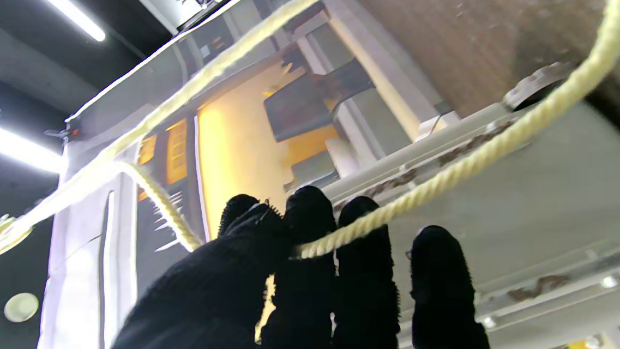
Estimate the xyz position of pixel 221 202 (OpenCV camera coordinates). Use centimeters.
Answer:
(-19.1, 6.0, 62.8)

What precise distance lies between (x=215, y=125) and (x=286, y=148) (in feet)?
0.76

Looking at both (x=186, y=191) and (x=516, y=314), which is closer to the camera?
(x=516, y=314)

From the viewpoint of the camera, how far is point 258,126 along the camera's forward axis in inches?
28.28

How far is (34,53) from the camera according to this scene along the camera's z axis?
2.89 m

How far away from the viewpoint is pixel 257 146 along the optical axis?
68.1cm

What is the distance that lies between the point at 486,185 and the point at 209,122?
0.69 meters

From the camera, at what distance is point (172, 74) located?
995 mm

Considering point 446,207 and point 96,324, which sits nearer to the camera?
point 446,207

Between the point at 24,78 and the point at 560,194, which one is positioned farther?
the point at 24,78

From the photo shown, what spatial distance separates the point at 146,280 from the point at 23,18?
3.73 meters

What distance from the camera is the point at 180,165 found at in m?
0.73

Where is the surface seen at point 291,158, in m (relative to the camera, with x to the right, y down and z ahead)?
(-0.041, -0.034, 0.638)

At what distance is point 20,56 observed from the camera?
9.137 feet

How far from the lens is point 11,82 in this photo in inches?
106.34

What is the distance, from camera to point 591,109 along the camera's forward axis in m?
0.24

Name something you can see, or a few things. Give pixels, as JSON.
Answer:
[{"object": "cord", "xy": [449, 179]}]

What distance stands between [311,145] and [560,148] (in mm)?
451
